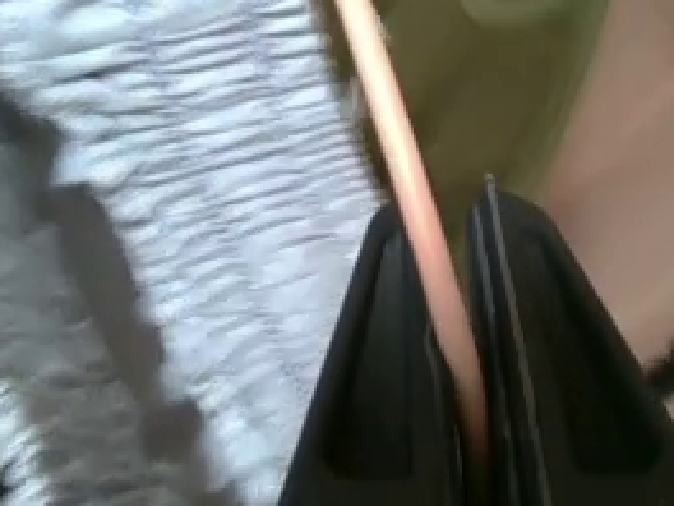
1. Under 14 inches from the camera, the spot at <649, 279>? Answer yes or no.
No
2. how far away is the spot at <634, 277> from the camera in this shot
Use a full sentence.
Along the camera's viewing axis, the spot at <634, 277> is 32.3 inches out.
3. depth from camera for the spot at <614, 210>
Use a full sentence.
Judging by eye, the spot at <614, 210> is 30.9 inches from the camera.
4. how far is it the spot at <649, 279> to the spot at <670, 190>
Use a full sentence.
The segment joining the spot at <649, 279> and the spot at <670, 190> has a length of 4.4 inches.
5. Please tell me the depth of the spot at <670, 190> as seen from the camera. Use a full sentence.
The camera depth at the spot at <670, 190> is 29.1 inches.
